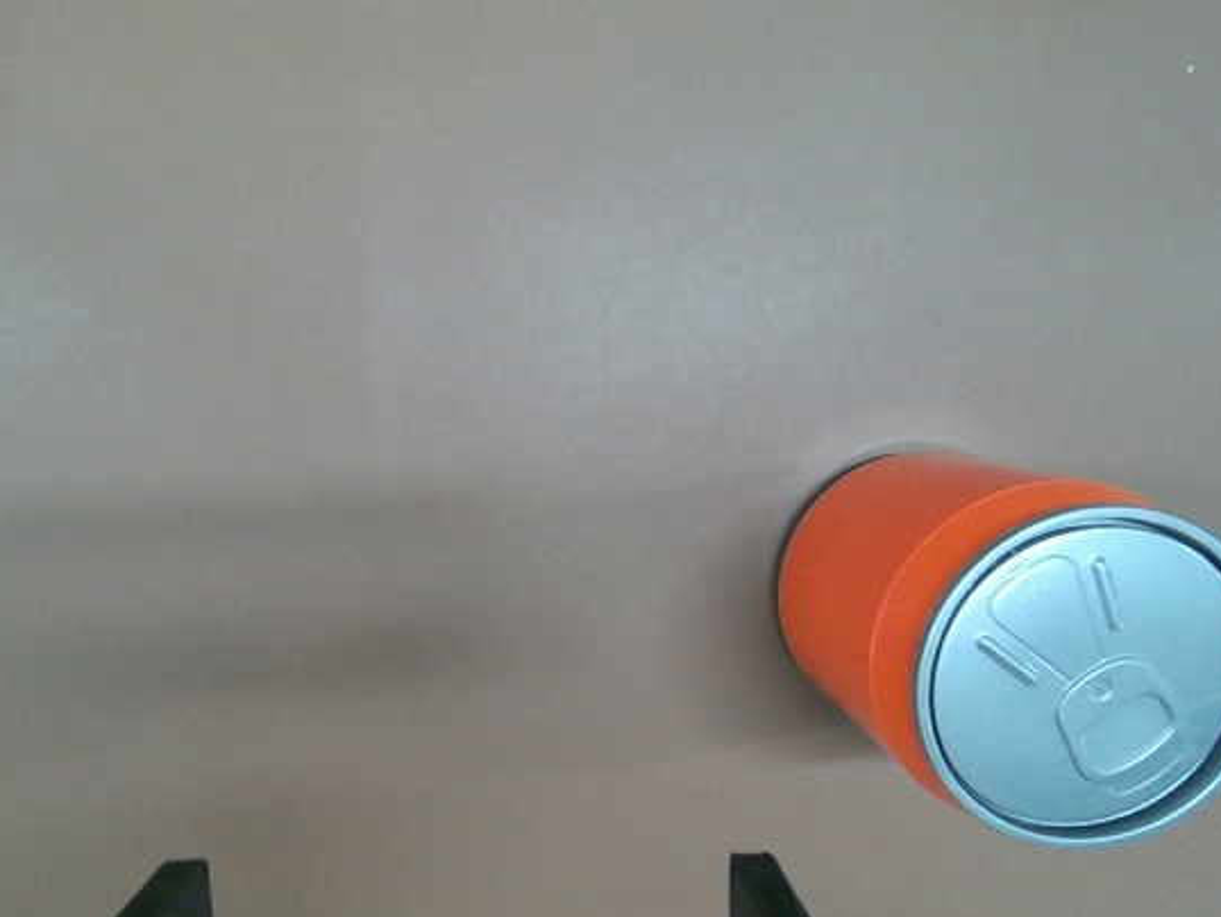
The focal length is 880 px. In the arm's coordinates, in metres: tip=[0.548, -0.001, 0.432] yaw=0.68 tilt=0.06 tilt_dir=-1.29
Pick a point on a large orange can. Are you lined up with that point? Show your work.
Large orange can: pixel (1031, 634)
Where the gripper would land: (522, 526)
Error right in the image: about 0.236 m
Error up in the image: about -0.022 m
Image right, in the arm's axes = (cos(yaw), sin(yaw)) = (cos(0.68), sin(0.68)) = (0.778, 0.629)
Image up, in the arm's axes = (-sin(yaw), cos(yaw)) = (-0.629, 0.778)
Move = error right * image right + error up * image up = 0.236 * (0.778, 0.629) + (-0.022) * (-0.629, 0.778) = (0.197, 0.131) m
New position = tip + move = (0.548, -0.001) + (0.197, 0.131) = (0.745, 0.130) m
Length of the move = sqrt(0.197^2 + 0.131^2) = 0.237 m
Lined up (within 0.02 m)? 0.237 >= 0.02, so no
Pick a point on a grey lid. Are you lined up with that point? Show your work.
Grey lid: pixel (1081, 670)
Where the gripper would land: (522, 526)
Error right in the image: about 0.260 m
Error up in the image: about -0.039 m
Image right, in the arm's axes = (cos(yaw), sin(yaw)) = (cos(0.68), sin(0.68)) = (0.778, 0.629)
Image up, in the arm's axes = (-sin(yaw), cos(yaw)) = (-0.629, 0.778)
Move = error right * image right + error up * image up = 0.260 * (0.778, 0.629) + (-0.039) * (-0.629, 0.778) = (0.227, 0.133) m
New position = tip + move = (0.548, -0.001) + (0.227, 0.133) = (0.775, 0.132) m
Length of the move = sqrt(0.227^2 + 0.133^2) = 0.263 m
Lined up (within 0.02 m)? 0.263 >= 0.02, so no
